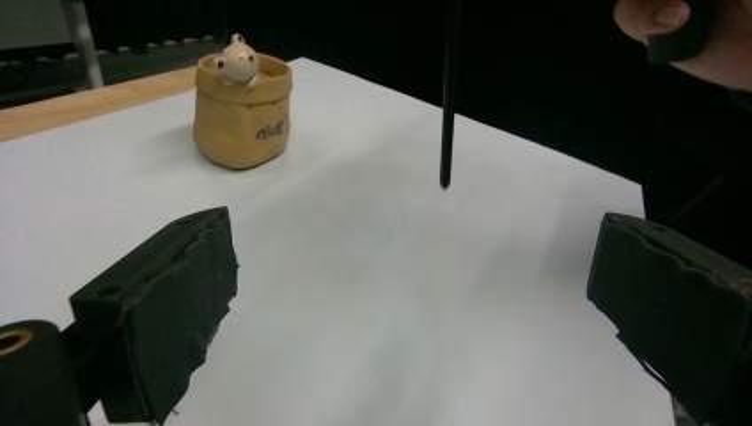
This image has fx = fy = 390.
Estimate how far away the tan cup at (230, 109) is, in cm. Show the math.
True size ≈ 7.4 cm
Edge pixels: (196, 108), (288, 112)
Apparent size = √((288 − 196)² + (112 − 108)²) = 92 px
Distance from the camera = focal length × true size ÷ apparent size = 390 × 7.4 ÷ 92 = 31.4 cm
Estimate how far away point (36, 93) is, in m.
1.526
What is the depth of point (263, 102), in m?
0.309
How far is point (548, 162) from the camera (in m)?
0.470
